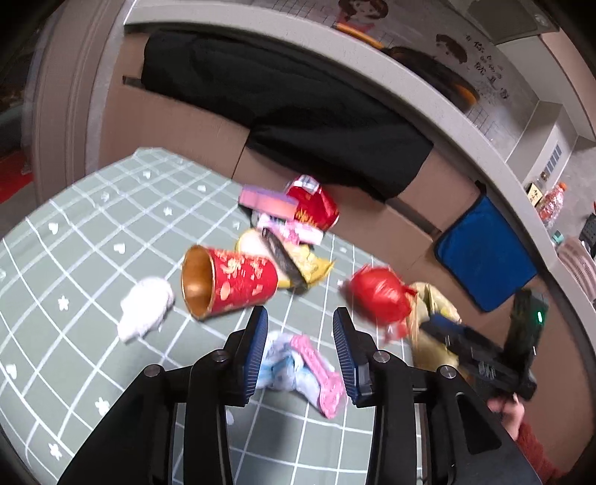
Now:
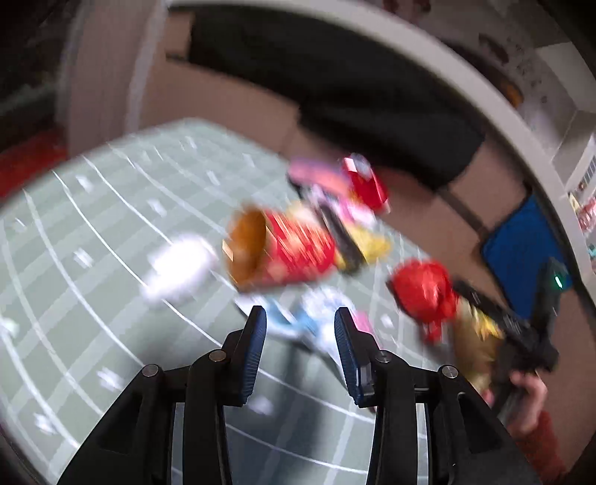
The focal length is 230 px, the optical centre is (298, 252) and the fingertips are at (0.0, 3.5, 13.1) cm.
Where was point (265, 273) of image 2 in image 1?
[219, 304]
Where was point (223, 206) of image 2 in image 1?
[181, 241]
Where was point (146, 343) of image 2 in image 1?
[123, 371]
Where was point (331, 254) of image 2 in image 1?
[278, 280]
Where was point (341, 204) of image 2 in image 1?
[288, 229]
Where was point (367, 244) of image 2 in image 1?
[311, 267]
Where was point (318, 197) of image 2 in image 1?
[266, 226]
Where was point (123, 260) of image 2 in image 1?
[94, 300]
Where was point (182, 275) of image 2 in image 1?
[146, 309]
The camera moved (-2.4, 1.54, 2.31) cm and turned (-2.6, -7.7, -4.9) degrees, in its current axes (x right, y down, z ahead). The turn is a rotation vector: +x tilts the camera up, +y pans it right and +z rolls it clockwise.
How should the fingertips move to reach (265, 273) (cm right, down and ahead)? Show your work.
Same point in image 1: (219, 304)
Lens distortion: too large to triangulate
Depth by eye ≈ 16.1 cm
Right of the camera = (x - centre x) × depth / focal length = (265 - 298) × 16.1 / 230 = -2.3 cm
Down from the camera = (y - centre y) × depth / focal length = (273 - 252) × 16.1 / 230 = 1.5 cm
From the fingertips = (right, down, depth) - fingertips = (-2.3, 1.5, 16.1) - (0.0, 3.5, 13.1) = (-2.3, -2.0, 3.0) cm
Between the fingers? no
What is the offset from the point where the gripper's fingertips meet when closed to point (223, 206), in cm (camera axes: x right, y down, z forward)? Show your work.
Same point in image 1: (181, 241)
Lens distortion: small
Corrected for the turn = (181, 241) rotated by (2.6, 7.7, 4.9) degrees = (219, 223)
Parallax in y = 223 - 206 = 17 px
Pixels from centre = 223 - 252 = -29 px
Depth = (focal length × move down - pixels from centre × move ahead) / parallax = (230 × 1.54 - (-29) × 2.31) / 17 = (354.2 - (-66.99)) / 17 = 421.19 / 17 = 24.8 cm
Right of the camera ≈ -8.5 cm
Down from the camera ≈ -5.2 cm
From the fingertips = (right, down, depth) - fingertips = (-8.5, -5.2, 24.8) - (0.0, 3.5, 13.1) = (-8.5, -8.7, 11.7) cm
Between the fingers? no
